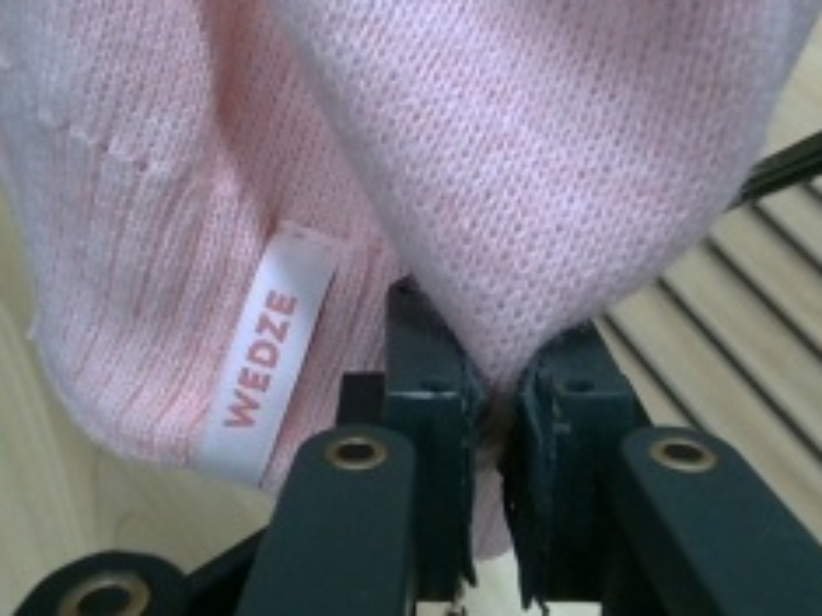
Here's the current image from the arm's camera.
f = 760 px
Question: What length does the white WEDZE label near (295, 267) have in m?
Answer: 0.042

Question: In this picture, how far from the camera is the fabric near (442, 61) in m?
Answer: 0.085

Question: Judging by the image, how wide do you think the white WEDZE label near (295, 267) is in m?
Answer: 0.012

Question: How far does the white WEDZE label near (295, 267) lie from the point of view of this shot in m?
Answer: 0.121

